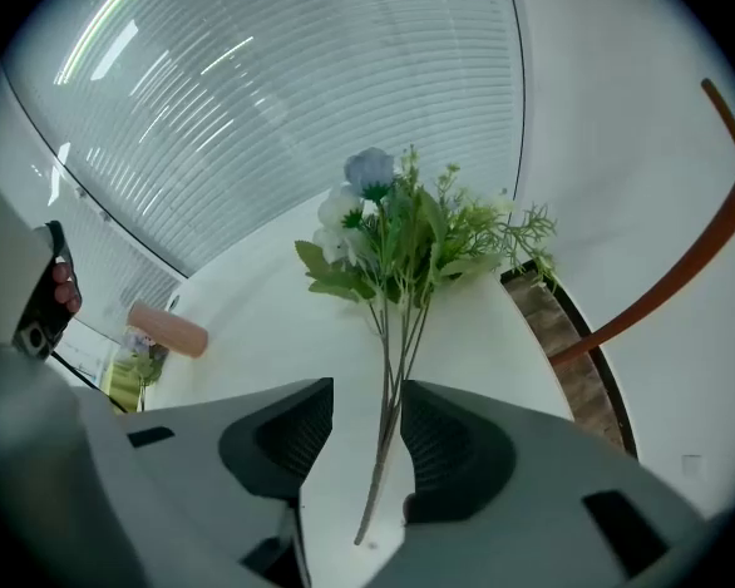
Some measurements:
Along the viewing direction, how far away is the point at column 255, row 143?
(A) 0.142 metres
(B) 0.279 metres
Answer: B
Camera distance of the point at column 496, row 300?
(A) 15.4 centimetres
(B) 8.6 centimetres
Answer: A
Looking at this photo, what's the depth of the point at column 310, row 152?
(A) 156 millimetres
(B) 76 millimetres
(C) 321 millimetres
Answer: C
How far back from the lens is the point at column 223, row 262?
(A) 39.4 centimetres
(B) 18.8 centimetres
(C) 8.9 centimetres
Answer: A
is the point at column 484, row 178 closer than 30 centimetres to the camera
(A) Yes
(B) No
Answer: B
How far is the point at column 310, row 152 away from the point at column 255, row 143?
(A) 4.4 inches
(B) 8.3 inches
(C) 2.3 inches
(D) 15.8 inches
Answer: A
